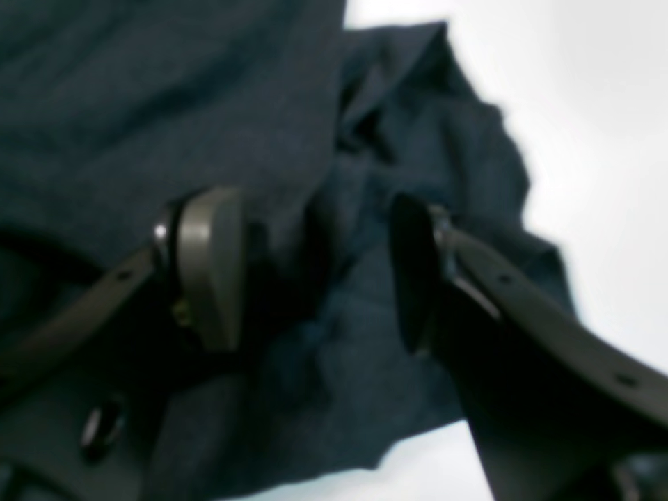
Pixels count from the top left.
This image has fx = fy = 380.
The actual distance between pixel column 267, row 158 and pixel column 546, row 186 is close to 4.9 inches.
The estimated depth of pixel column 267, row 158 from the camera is 4.7 inches.
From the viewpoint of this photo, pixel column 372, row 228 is 5.0 inches away.
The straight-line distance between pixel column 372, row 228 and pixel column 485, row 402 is 2.5 inches.
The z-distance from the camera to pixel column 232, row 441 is 4.1 inches.
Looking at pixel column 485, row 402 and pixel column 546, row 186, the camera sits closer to pixel column 485, row 402.
